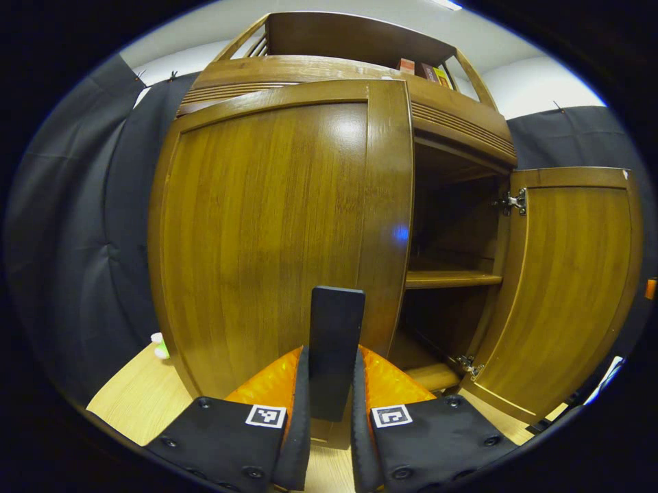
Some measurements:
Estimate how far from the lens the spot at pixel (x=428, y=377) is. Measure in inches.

approx. 15.0in

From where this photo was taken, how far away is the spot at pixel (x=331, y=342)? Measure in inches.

approx. 4.7in

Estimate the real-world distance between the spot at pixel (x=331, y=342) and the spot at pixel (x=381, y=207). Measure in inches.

approx. 4.3in

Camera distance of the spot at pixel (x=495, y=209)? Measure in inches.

approx. 12.7in

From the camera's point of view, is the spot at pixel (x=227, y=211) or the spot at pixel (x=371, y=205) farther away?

the spot at pixel (x=227, y=211)

